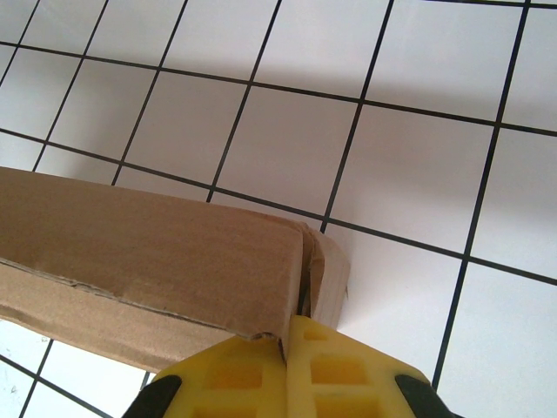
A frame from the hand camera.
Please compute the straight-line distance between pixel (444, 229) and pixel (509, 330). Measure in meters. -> Roughly 0.074 m.
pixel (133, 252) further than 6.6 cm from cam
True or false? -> True
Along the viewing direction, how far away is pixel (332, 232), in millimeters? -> Estimated at 259 mm.
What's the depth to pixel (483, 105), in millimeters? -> 252 mm from the camera.
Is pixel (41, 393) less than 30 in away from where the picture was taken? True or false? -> True
